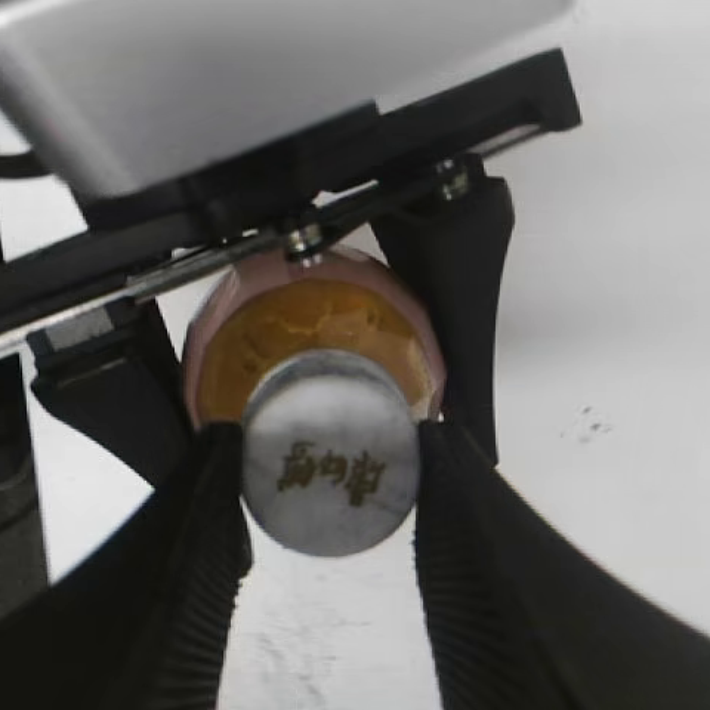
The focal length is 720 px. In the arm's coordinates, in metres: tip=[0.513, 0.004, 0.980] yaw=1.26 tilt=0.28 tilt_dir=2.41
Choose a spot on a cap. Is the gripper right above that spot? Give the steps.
Cap: pixel (332, 471)
Going straight down, the gripper lands at: (332, 480)
Error right in the picture ≈ -0.002 m
Error up in the picture ≈ 0.006 m
Picture right, in the arm's axes = (cos(yaw), sin(yaw)) = (cos(1.26), sin(1.26)) = (0.306, 0.952)
Picture up, in the arm's axes = (-sin(yaw), cos(yaw)) = (-0.952, 0.306)
Move = error right × picture right + error up × picture up = -0.002 × (0.306, 0.952) + 0.006 × (-0.952, 0.306) = (-0.006, 0.000) m
Goal = tip + move = (0.513, 0.004) + (-0.006, 0.000) = (0.507, 0.004) m
Distance to move = √((-0.006)² + 0.000²) = 0.006 m
Lined up (within 0.02 m)? 0.006 < 0.02, so yes
